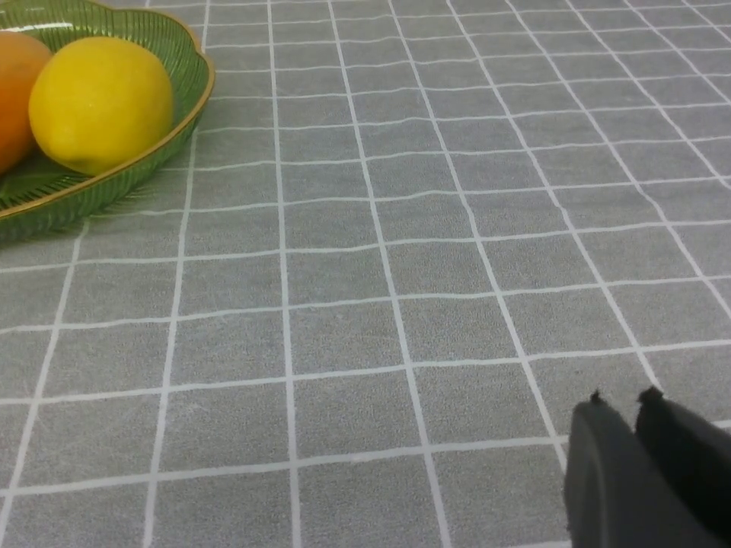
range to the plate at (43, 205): 0.296 m.
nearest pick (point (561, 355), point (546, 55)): Point (561, 355).
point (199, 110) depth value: 0.350 m.
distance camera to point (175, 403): 0.263 m.
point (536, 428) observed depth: 0.257 m.
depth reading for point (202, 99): 0.355 m.
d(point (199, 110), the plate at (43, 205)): 0.093 m.
